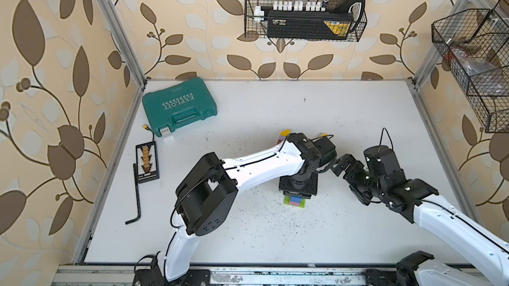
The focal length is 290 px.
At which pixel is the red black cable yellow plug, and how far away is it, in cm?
(153, 140), 103.3 cm
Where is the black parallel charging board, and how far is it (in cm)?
(149, 162), 97.2 cm
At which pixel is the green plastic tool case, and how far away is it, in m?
(171, 109), 1.073 m
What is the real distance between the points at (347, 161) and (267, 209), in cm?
29.3
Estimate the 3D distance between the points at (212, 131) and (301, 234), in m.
0.469
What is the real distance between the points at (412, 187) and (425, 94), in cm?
77.9
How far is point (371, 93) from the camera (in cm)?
122.9
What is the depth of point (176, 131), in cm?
106.8
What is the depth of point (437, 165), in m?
0.988
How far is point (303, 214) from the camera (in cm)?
88.0
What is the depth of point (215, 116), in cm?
111.3
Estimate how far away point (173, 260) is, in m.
0.594
